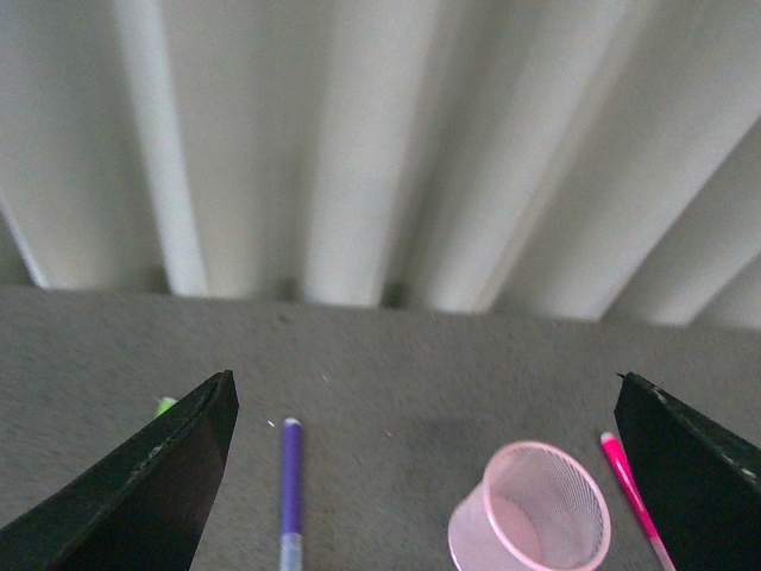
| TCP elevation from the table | 12 inches |
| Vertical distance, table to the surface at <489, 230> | 5 inches |
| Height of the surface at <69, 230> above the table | 2 inches |
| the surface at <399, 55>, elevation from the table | 11 inches |
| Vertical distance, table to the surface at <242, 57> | 9 inches |
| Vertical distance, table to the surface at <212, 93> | 8 inches |
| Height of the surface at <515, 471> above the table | 3 inches |
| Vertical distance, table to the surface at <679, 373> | 0 inches |
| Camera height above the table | 15 inches |
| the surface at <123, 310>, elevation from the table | 0 inches |
